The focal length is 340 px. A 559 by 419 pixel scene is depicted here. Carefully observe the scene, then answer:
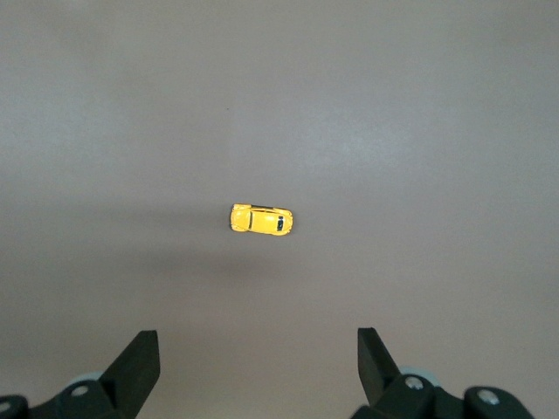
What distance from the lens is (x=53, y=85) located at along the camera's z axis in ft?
1.898

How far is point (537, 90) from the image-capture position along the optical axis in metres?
0.554

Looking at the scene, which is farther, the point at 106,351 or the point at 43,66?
the point at 106,351

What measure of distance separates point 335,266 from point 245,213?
0.187 meters

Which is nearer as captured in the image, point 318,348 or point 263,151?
point 263,151

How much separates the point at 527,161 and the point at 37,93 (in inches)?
33.52

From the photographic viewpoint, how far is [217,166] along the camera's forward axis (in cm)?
58.7

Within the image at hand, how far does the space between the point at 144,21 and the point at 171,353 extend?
0.592m

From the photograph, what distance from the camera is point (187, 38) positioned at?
1.846 ft

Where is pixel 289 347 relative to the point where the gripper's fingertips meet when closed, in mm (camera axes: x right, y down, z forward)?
(25, 194, 460)

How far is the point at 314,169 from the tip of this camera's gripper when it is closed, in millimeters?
444

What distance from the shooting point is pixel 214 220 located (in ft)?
1.965

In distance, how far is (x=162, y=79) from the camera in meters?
0.572

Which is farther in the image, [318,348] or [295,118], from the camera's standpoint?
[318,348]

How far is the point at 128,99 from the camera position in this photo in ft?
1.895

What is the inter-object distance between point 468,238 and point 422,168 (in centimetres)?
15.0

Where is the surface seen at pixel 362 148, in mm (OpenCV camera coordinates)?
(138, -106, 575)

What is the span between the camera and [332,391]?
0.631m

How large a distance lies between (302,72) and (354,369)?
53.9 centimetres

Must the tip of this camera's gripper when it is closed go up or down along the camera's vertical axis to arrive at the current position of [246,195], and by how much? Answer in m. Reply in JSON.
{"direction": "up", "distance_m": 0.086}

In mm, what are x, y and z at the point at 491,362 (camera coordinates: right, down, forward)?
(384, 279, 613)

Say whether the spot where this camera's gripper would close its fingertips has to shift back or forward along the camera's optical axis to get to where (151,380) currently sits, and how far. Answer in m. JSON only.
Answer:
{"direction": "back", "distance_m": 0.022}

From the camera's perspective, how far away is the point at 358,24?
1.809 ft

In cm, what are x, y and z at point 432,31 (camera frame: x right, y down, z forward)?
(24.8, -29.4, 54.9)

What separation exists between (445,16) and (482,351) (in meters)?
0.587
